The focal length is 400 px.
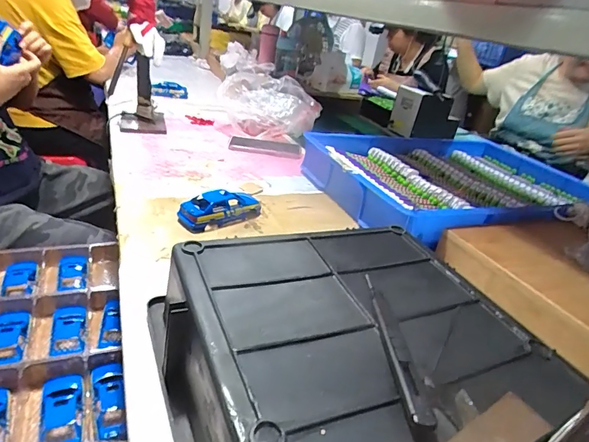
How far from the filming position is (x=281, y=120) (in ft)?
3.232

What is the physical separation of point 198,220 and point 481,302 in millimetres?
377

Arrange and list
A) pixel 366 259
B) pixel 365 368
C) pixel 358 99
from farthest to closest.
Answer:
pixel 358 99, pixel 366 259, pixel 365 368

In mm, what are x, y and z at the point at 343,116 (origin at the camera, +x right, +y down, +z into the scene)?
(179, -381, 1446)

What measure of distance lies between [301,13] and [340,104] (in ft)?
2.184

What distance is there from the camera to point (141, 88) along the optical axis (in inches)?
37.71

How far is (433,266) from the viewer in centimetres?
42.2

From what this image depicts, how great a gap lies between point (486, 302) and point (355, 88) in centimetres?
125.9

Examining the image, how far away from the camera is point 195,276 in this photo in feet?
1.091

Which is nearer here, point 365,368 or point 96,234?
point 365,368

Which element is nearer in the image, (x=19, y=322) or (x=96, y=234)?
(x=19, y=322)

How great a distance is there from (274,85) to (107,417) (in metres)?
0.918

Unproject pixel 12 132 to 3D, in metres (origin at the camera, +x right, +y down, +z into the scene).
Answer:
(-0.679, -0.214, 0.957)

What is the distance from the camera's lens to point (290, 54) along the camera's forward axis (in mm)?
1367

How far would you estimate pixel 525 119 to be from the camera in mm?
1499

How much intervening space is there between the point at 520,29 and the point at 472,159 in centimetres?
50.0

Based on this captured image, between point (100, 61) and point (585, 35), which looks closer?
point (585, 35)

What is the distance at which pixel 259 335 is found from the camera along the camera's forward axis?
0.953ft

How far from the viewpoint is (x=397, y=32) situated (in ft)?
6.520

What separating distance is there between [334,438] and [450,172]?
0.754m

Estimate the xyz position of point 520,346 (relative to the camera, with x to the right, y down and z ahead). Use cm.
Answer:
(18.7, 10.4, 33.1)

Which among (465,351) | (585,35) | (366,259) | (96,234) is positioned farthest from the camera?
(96,234)

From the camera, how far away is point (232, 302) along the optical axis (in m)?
0.317
